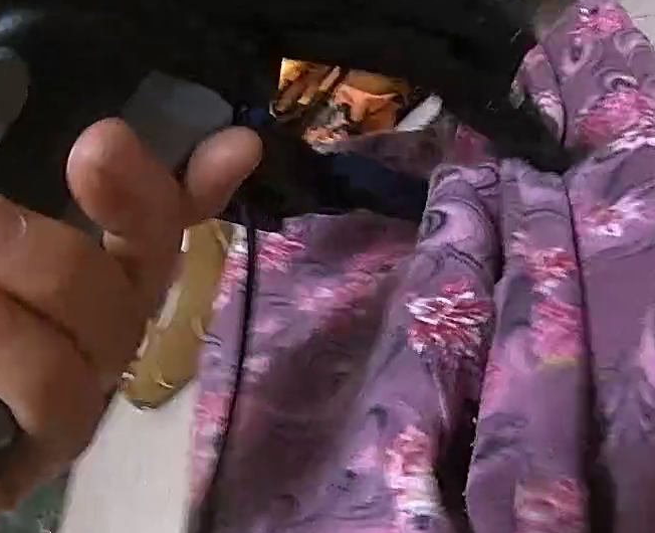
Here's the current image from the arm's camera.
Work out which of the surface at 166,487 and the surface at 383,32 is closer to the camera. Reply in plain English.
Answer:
Closer: the surface at 383,32
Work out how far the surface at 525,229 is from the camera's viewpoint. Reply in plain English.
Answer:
Roughly 155 millimeters from the viewpoint.
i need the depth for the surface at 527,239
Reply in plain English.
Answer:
152 millimeters or so.
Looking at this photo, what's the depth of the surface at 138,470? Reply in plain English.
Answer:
Roughly 569 millimeters from the viewpoint.
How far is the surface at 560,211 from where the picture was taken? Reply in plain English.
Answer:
It's 159 millimeters away.
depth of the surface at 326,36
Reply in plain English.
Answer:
I'd estimate 146 millimeters.
